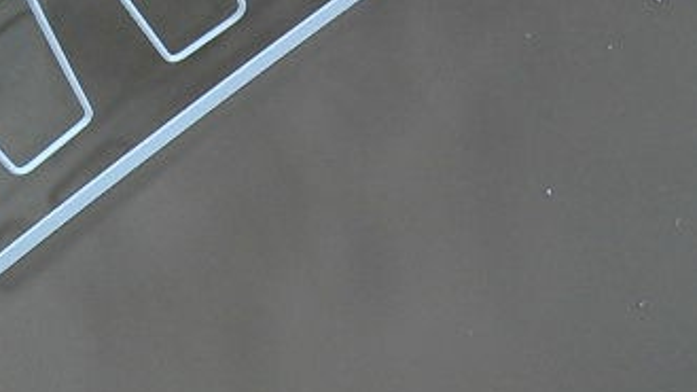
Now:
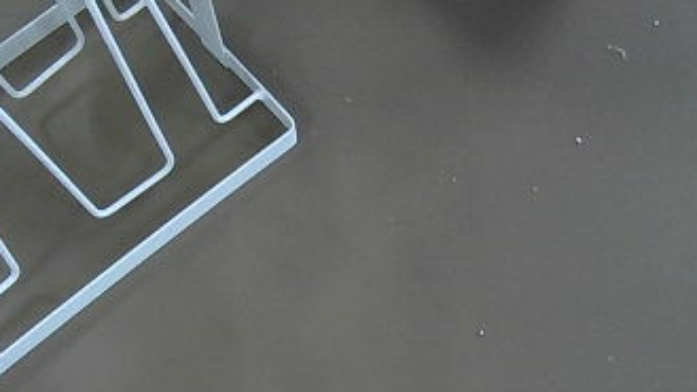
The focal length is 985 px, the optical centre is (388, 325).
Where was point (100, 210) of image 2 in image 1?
[171, 55]
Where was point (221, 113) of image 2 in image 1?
out of view
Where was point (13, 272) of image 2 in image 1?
[86, 114]
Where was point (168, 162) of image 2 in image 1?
[239, 7]
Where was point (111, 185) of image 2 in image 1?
[181, 31]
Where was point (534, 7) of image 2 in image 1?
out of view
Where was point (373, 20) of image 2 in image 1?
out of view
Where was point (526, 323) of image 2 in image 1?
[594, 183]
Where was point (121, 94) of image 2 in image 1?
out of view
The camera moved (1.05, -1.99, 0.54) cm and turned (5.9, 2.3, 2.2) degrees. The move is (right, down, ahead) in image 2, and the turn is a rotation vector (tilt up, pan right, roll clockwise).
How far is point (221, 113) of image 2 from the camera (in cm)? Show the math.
Same point in image 1: out of view, so can't triangulate
Depth ~ 48.3 cm
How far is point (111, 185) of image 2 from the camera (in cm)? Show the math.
Same point in image 1: (181, 31)
Lens distortion: small
Corrected for the turn = (181, 31) rotated by (-5.9, -2.3, -2.2) degrees = (136, 145)
Disparity in y = 145 - 185 = -40 px
Pixels from centre = 145 - 325 = -180 px
Depth = (focal length * move down - pixels from centre * move ahead) / disparity = (985 * (-1.99) - (-180) * 0.54) / (-40) = (-1960.15 - (-97.2)) / (-40) = -1862.95 / (-40) = 46.6 cm
